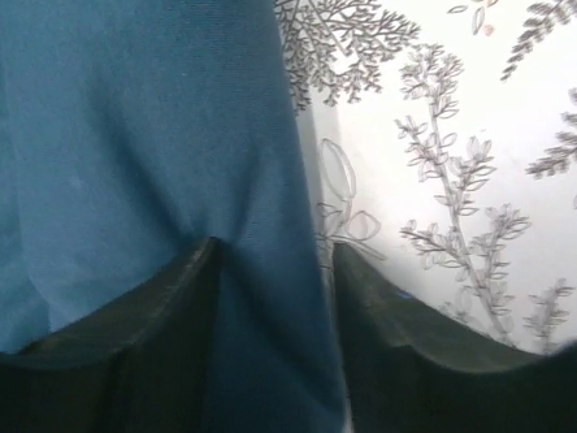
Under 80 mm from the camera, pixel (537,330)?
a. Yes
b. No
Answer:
b.
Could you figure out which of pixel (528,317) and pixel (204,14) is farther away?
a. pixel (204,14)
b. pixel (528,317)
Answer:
b.
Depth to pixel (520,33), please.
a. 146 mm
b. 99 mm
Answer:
a.
